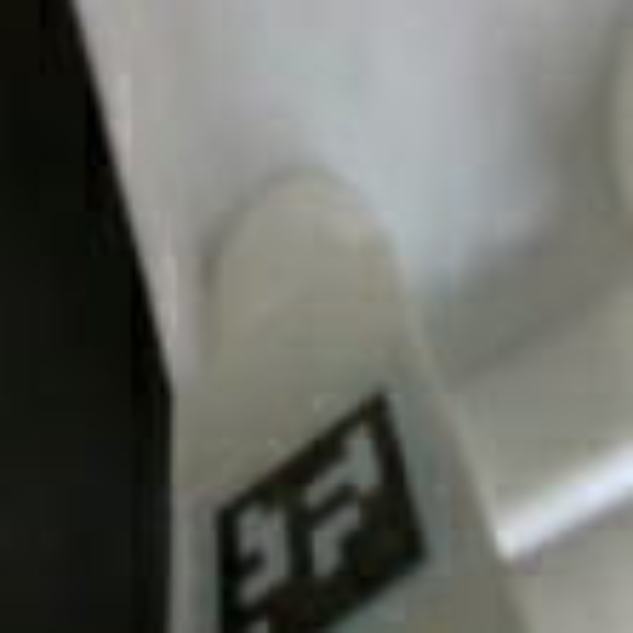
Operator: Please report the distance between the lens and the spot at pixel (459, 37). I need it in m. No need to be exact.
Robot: around 0.14m
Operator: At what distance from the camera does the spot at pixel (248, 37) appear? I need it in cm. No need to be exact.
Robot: around 13cm
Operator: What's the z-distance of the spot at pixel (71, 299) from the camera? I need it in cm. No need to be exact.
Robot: around 14cm
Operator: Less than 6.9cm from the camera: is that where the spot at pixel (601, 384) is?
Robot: no
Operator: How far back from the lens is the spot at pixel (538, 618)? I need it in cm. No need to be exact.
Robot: around 14cm
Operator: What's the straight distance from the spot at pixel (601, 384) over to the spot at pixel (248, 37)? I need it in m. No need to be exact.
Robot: around 0.06m
